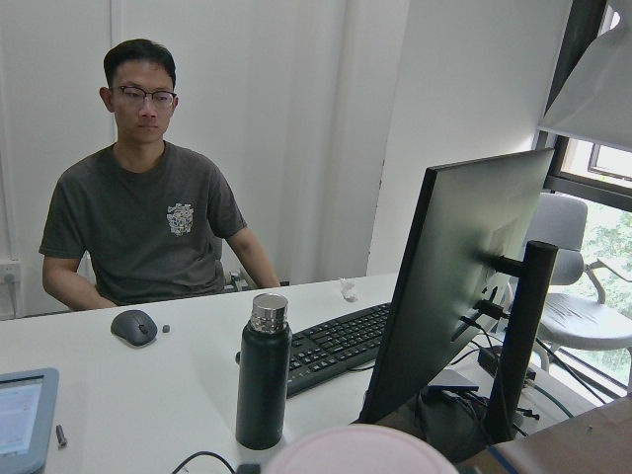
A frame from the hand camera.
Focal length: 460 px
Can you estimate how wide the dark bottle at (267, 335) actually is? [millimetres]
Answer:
64 millimetres
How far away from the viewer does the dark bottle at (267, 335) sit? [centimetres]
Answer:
61.3 centimetres
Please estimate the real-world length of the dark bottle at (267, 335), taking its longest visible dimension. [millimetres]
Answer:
231 millimetres
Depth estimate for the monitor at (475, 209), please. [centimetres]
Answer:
54.4 centimetres
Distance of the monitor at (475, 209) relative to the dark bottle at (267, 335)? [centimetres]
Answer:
31.2 centimetres
